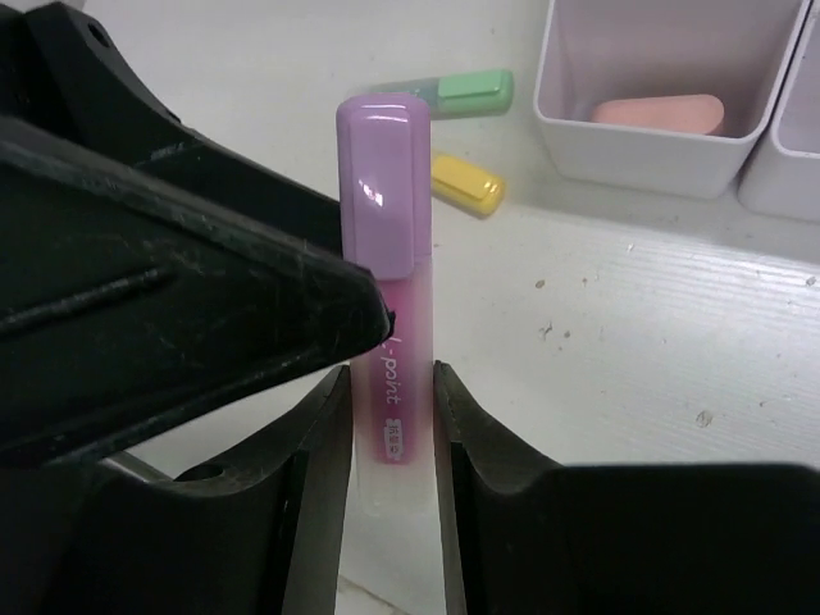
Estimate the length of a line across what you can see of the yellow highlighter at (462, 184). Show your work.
Real span ≈ 2.9 cm
Opposite edges: (452, 205), (473, 164)
Span in the image = sqrt((473 - 452)^2 + (205 - 164)^2) = 46 px
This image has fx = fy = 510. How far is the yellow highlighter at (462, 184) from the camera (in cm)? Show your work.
Depth = focal length * real span / span in the image = 510 * 2.9 / 46 = 32.2 cm
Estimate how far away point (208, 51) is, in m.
0.431
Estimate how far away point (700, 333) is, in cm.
25.6
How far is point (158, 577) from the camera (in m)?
0.041
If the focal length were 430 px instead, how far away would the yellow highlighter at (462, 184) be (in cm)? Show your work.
Depth = focal length * real span / span in the image = 430 * 2.9 / 46 = 27.1 cm
